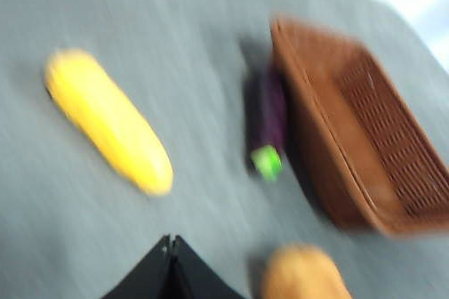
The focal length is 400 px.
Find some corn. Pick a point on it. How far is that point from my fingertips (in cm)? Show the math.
Where the fingertips would meet: at (170, 249), depth: about 13.3 cm
Corn: at (108, 122), depth: about 31.1 cm
Forward = object depth - fingertip depth = 31.1 - 13.3 = 17.8 cm
Right of the fingertips: about -4.8 cm
Down from the fingertips: about -6.2 cm
Distance = sqrt(forward^2 + right^2 + down^2) = sqrt(17.8^2 + (-4.8)^2 + (-6.2)^2) = 19.5 cm
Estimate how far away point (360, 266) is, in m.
0.403
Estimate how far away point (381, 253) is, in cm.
43.0
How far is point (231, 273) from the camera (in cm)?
32.8
